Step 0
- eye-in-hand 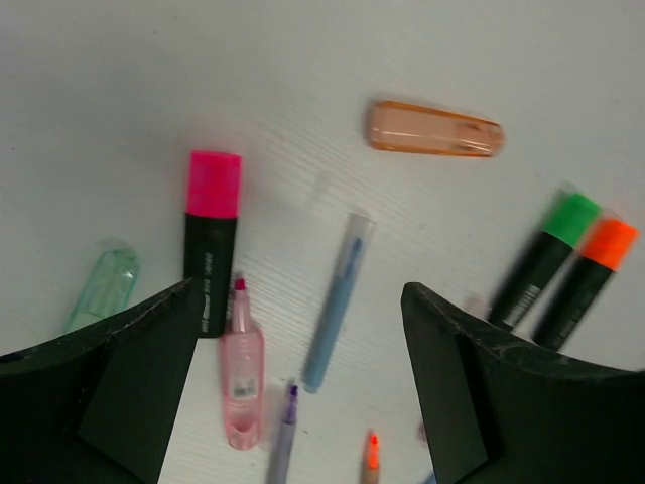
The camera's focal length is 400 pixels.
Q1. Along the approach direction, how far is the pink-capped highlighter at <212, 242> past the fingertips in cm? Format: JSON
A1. {"result_cm": 5.1}

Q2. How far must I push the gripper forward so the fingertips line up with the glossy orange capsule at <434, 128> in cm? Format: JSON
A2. {"result_cm": 11.3}

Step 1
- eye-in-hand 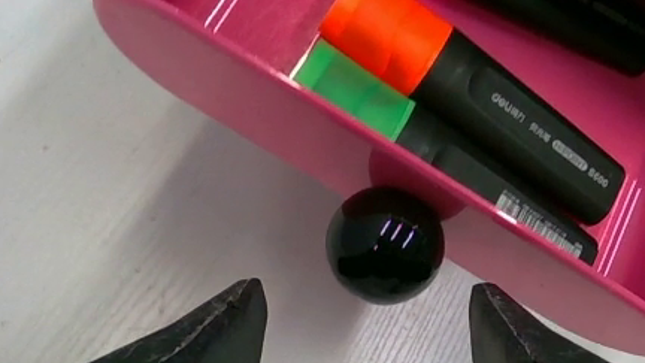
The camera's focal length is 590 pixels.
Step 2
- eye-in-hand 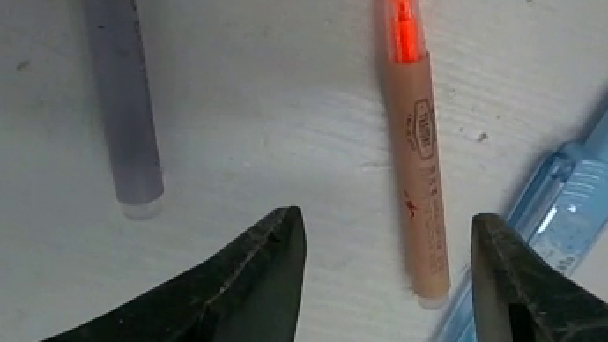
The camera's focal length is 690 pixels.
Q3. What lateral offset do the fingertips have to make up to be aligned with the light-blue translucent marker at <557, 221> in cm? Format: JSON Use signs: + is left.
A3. {"left_cm": -4.7}

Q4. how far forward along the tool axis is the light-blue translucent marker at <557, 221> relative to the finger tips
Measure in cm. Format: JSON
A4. {"result_cm": 2.7}

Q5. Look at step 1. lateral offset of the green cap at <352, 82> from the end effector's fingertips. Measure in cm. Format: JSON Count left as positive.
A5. {"left_cm": 0.4}

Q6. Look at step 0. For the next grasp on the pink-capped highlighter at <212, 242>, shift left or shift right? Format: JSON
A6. {"result": "left"}

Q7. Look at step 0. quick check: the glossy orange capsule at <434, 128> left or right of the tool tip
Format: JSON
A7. {"result": "right"}

